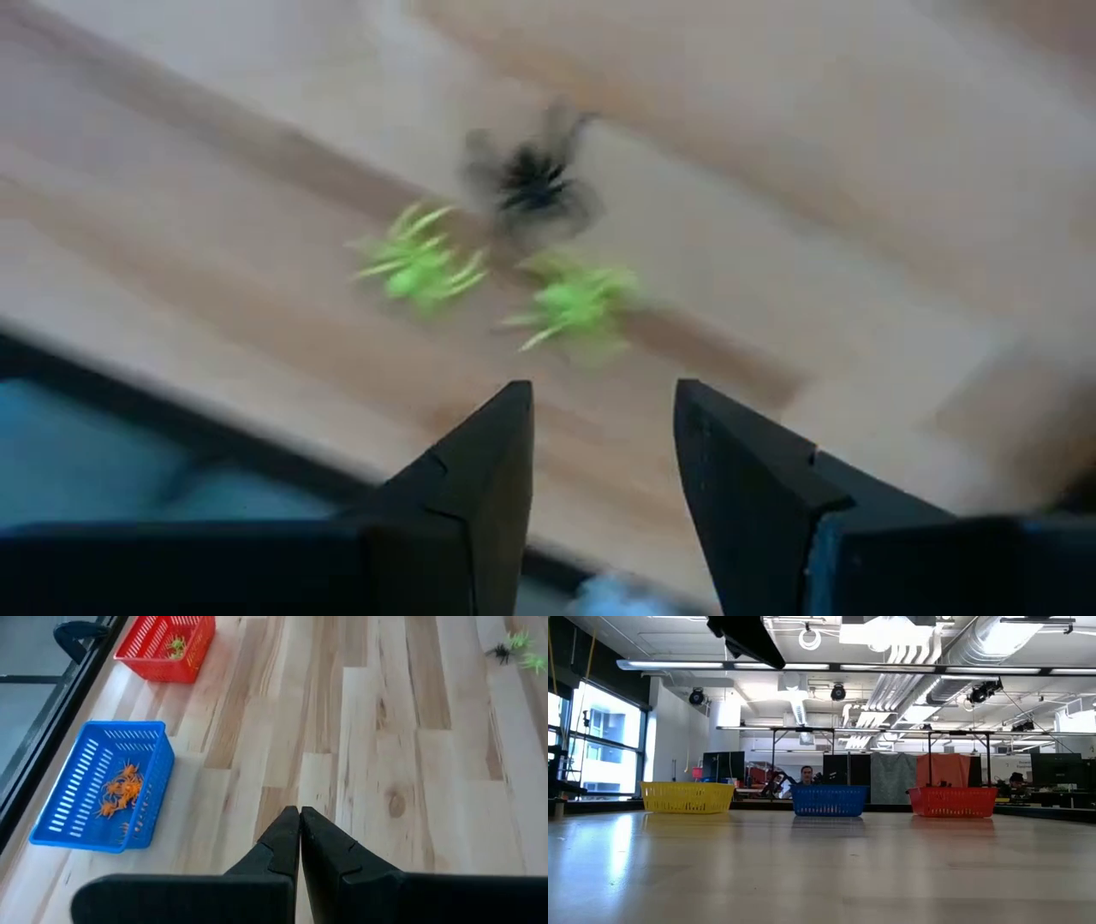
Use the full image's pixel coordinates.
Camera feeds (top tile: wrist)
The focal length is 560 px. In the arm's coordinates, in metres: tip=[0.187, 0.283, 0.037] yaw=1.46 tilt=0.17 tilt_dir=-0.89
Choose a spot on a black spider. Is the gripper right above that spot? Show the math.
Black spider: pixel (535, 181)
Where the gripper would land: (620, 299)
Gap right in the image: about -0.023 m
Gap up in the image: about 0.032 m
Image right, in the arm's axes = (cos(yaw), sin(yaw)) = (cos(1.46), sin(1.46)) = (0.111, 0.994)
Image up, in the arm's axes = (-sin(yaw), cos(yaw)) = (-0.994, 0.111)
Move = gap right * image right + gap up * image up = -0.023 * (0.111, 0.994) + 0.032 * (-0.994, 0.111) = (-0.034, -0.019) m
Target = tip + move = (0.187, 0.283) + (-0.034, -0.019) = (0.153, 0.264) m
Length of the move = sqrt((-0.034)^2 + (-0.019)^2) = 0.039 m
Lined up (within 0.02 m)? 0.039 >= 0.02, so no
